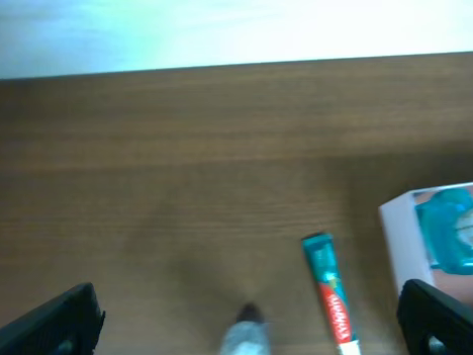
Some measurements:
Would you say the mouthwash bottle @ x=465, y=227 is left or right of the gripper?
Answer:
right
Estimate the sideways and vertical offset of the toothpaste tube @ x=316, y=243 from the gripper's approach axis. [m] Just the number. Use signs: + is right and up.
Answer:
0.079, -0.176
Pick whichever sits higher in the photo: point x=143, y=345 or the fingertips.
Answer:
the fingertips
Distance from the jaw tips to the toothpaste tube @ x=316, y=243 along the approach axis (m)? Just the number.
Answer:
0.264
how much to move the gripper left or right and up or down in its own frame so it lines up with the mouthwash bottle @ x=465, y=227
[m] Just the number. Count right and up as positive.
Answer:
0.172, -0.076
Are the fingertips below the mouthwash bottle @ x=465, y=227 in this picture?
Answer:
yes
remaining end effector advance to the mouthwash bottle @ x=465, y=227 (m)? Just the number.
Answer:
0.151
